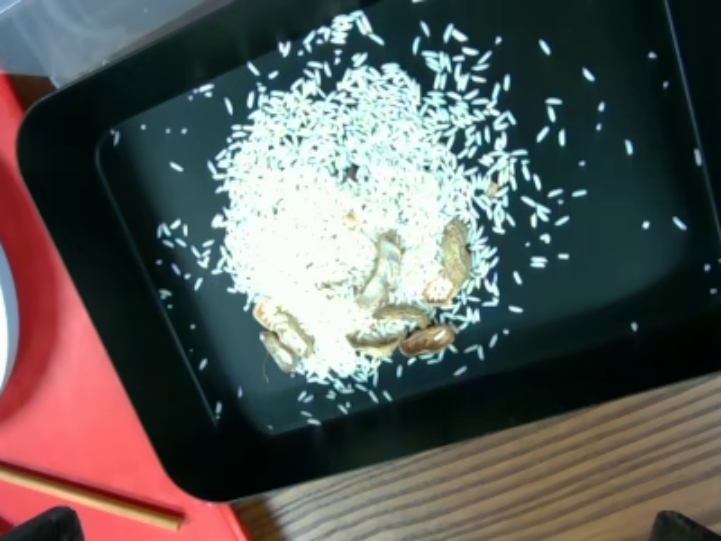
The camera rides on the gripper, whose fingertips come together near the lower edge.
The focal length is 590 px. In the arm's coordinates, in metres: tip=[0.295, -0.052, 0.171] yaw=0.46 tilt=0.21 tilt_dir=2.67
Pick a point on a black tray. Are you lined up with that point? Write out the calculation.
Black tray: pixel (671, 303)
Where the gripper would land: (414, 301)
Offset right in the image ≈ 0.110 m
Offset up in the image ≈ 0.003 m
Image right, in the arm's axes = (cos(yaw), sin(yaw)) = (cos(0.46), sin(0.46)) = (0.896, 0.444)
Image up, in the arm's axes = (-sin(yaw), cos(yaw)) = (-0.444, 0.896)
Move = offset right × image right + offset up × image up = 0.110 × (0.896, 0.444) + 0.003 × (-0.444, 0.896) = (0.097, 0.052) m
Target = tip + move = (0.295, -0.052) + (0.097, 0.052) = (0.392, 0.000) m
Length of the move = √(0.097² + 0.052²) = 0.110 m
Lined up (within 0.02 m)? 0.110 ≥ 0.02, so no
